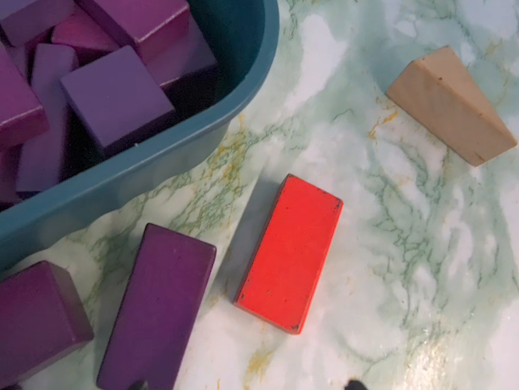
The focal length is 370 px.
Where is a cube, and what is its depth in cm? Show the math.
Pixel: (24, 320)
Endpoints: (0, 282), (45, 366)
Apparent size = sqrt((45 - 0)^2 + (366 - 282)^2) = 95 px
Physical size: about 3.0 cm
Depth = focal length * physical size / apparent size = 370 * 3.0 / 95 = 11.7 cm
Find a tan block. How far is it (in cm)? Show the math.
Pixel: (434, 88)
Endpoints: (411, 62), (485, 161)
Apparent size = sqrt((485 - 411)^2 + (161 - 62)^2) = 124 px
Physical size: about 6.7 cm
Depth = focal length * physical size / apparent size = 370 * 6.7 / 124 = 20.0 cm
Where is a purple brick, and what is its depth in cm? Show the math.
Pixel: (176, 259)
Endpoints: (121, 304), (192, 327)
Apparent size = sqrt((192 - 121)^2 + (327 - 304)^2) = 75 px
Physical size: about 2.9 cm
Depth = focal length * physical size / apparent size = 370 * 2.9 / 75 = 14.3 cm
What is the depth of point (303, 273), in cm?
15.9
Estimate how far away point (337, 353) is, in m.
0.166
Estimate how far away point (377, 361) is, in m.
0.168
